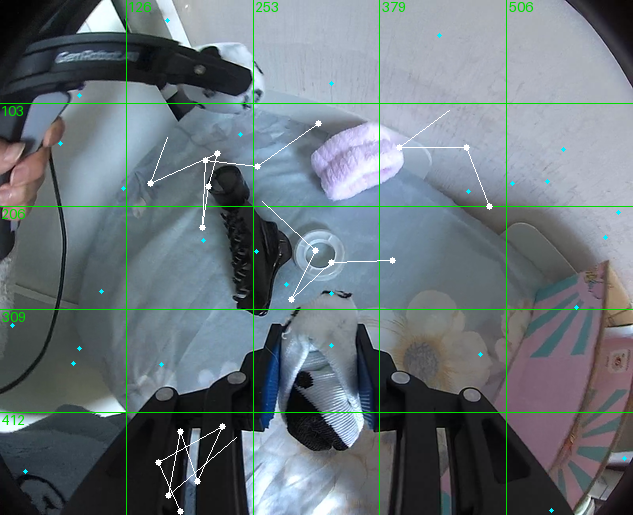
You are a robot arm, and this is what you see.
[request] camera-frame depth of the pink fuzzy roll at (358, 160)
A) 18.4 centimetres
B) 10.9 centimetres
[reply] A
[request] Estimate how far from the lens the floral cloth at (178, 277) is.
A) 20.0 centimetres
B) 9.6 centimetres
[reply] A
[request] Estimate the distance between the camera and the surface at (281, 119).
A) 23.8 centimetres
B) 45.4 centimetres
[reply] A
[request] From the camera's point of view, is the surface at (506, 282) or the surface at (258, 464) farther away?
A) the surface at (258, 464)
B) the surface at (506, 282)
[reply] B
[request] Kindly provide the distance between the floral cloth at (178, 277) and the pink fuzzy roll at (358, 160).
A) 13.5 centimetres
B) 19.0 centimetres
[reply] B
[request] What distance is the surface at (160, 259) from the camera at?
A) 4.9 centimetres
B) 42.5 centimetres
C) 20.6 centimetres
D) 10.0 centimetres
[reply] C
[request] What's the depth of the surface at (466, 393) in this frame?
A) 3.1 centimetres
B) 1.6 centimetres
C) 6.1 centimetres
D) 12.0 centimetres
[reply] C
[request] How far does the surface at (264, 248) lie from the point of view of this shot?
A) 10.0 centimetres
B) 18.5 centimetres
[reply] B
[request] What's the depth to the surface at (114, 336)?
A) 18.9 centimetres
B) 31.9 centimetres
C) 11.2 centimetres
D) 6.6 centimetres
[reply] A
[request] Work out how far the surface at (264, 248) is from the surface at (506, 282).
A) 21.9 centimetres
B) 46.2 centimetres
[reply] A
